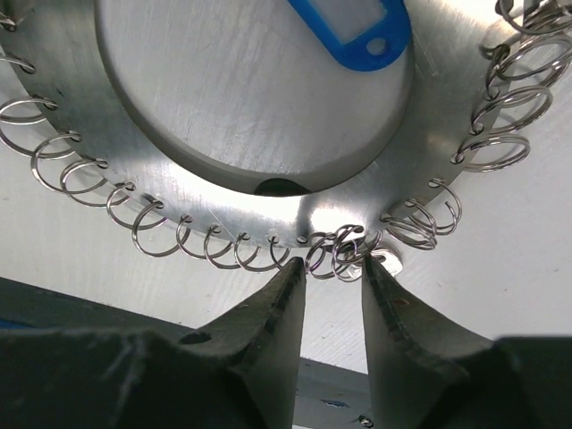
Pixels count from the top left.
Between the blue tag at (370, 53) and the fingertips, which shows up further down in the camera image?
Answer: The fingertips are further down in the camera image.
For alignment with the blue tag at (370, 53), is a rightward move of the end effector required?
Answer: yes
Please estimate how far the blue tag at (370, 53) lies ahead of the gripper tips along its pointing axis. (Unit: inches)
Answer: 0.7 in or so.
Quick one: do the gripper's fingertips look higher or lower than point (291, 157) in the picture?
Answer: In the picture, the gripper's fingertips appear lower than point (291, 157).
